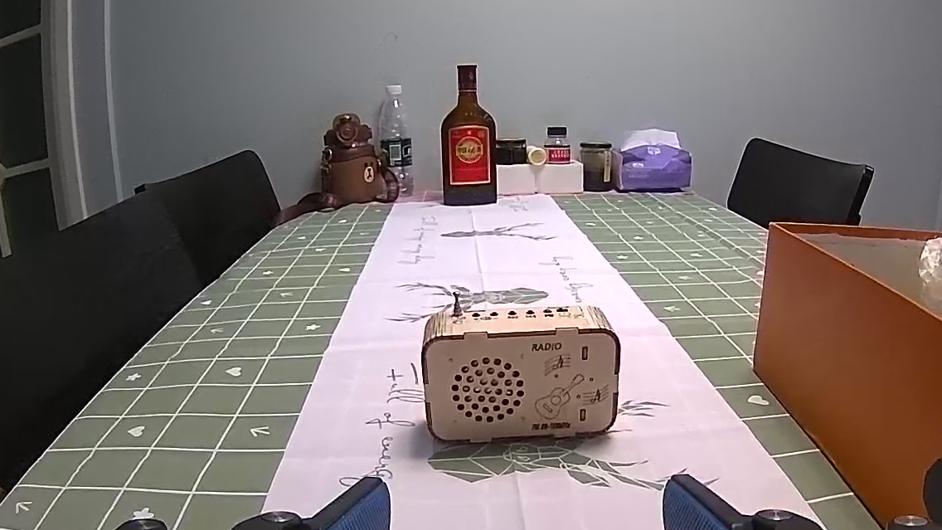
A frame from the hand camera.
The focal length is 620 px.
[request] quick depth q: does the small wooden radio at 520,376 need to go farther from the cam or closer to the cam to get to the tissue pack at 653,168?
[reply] farther
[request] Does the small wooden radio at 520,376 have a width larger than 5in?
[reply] nope
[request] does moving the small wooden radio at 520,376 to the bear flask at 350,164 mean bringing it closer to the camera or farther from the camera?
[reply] farther
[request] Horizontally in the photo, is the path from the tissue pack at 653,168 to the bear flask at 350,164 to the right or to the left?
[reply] left
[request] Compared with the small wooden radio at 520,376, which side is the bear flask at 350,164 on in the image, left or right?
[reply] left
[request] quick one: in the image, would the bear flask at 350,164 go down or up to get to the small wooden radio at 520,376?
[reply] down
